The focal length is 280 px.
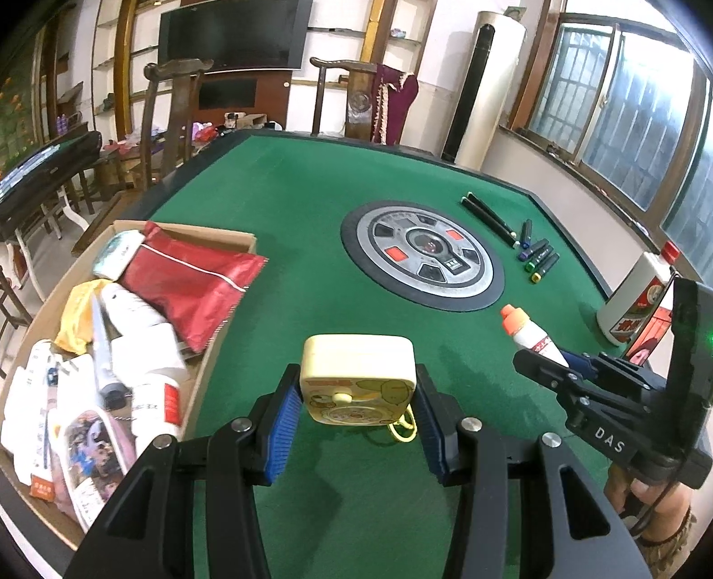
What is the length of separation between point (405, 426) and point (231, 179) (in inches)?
17.59

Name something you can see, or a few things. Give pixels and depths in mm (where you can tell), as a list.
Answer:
- yellow case (357, 378): 96 mm
- green table (276, 229): 327 mm
- full cardboard box (194, 382)

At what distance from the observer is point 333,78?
1695 millimetres

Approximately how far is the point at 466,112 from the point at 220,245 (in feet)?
6.42

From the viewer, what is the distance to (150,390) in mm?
128

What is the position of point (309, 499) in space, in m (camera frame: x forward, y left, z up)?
(0.137, 0.030, -0.132)

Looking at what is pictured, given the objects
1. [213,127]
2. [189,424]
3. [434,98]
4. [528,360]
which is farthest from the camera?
[434,98]

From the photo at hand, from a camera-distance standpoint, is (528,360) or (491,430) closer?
(491,430)

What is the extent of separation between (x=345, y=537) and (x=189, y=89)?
1012 mm

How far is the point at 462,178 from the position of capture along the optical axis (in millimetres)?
622

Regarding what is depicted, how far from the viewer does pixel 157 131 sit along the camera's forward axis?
68.19 inches

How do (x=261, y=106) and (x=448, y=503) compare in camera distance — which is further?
(x=261, y=106)

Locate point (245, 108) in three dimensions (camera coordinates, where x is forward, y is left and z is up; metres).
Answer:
(1.783, 0.905, 1.486)

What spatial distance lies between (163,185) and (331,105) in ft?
6.48

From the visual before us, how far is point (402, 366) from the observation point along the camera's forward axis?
9.9 cm

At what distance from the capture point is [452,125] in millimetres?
1643

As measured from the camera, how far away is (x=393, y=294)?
281mm

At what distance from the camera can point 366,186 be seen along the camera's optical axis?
1.499 feet
